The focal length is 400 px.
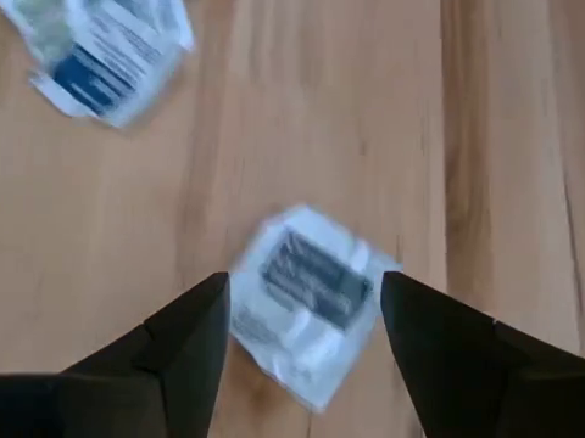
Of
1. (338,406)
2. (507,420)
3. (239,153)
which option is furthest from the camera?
(239,153)

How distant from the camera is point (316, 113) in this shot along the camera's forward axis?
0.530ft

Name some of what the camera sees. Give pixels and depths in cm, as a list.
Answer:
- lone white printed sachet (306, 298): 14.4 cm

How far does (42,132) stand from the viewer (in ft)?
0.518

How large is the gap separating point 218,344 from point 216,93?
0.363 ft

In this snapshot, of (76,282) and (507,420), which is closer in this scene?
(507,420)

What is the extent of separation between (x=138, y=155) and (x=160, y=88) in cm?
3.1

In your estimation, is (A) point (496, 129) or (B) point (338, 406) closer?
(B) point (338, 406)

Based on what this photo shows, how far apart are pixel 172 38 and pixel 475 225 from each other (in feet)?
0.474

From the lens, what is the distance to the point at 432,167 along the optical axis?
15.7 centimetres

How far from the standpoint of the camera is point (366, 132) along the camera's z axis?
0.524 feet

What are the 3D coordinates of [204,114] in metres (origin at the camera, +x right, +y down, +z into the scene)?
(-0.037, -0.043, 0.161)

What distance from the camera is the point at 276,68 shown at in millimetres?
166

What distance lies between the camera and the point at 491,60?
16.8cm

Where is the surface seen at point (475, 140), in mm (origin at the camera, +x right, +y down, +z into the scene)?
(73, -31, 159)

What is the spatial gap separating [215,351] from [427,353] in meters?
0.045

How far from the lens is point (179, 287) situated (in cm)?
14.4

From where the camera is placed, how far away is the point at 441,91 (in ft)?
0.540
